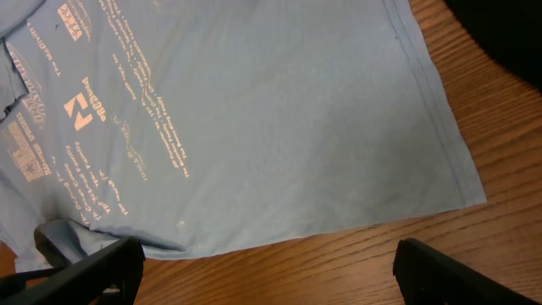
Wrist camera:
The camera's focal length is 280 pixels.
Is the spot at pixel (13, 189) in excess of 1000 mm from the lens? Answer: no
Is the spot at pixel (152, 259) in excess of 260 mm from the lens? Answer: yes
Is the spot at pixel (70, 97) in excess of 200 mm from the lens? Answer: yes
